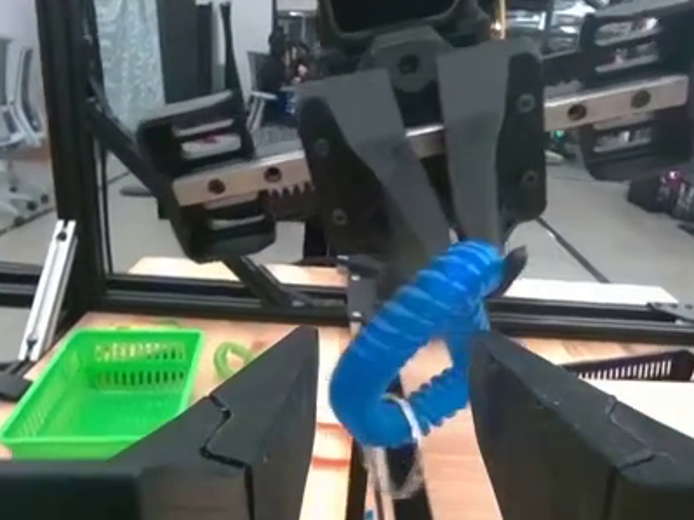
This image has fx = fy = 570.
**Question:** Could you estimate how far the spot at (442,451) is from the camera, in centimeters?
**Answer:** Depth: 23.0 centimeters.

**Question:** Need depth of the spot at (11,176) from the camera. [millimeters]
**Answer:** The camera is 3655 millimeters from the spot at (11,176).

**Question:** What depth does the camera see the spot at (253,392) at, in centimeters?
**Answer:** 7.5 centimeters or so.

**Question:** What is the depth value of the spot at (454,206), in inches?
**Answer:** 5.5 inches.

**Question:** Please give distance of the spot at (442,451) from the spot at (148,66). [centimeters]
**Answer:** I'd say 508.8 centimeters.

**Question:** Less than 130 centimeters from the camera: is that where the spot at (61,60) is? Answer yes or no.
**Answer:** Yes.

